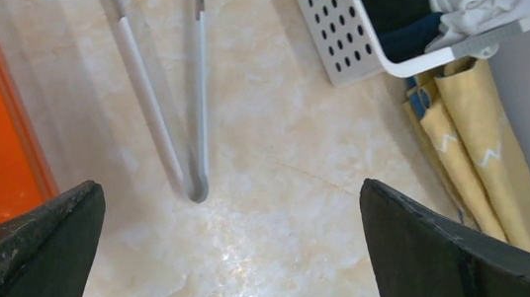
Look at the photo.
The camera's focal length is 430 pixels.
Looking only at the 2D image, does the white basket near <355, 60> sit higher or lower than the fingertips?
higher

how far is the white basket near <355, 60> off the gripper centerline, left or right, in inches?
right: 3.6 inches

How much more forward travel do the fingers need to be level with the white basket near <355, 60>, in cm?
17.5 centimeters

